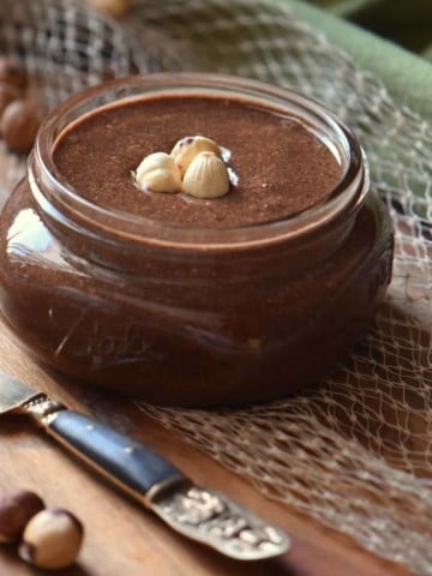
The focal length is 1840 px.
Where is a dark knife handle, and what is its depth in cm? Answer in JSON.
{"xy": [113, 454], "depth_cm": 41.8}
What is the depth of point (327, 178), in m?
0.461
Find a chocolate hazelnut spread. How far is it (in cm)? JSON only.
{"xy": [234, 125], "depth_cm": 48.3}
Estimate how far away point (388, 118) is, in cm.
53.4
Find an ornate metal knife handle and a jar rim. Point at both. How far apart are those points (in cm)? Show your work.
Ornate metal knife handle: pixel (220, 523), depth ≈ 40.3 cm
Jar rim: pixel (180, 233), depth ≈ 42.8 cm
Gap across the image ≈ 6.5 cm
Depth gap = 42.8 − 40.3 = 2.5 cm
Total distance = √(gap across the image² + depth gap²) = √(6.5² + 2.5²) = 7.0 cm
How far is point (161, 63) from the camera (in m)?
0.588
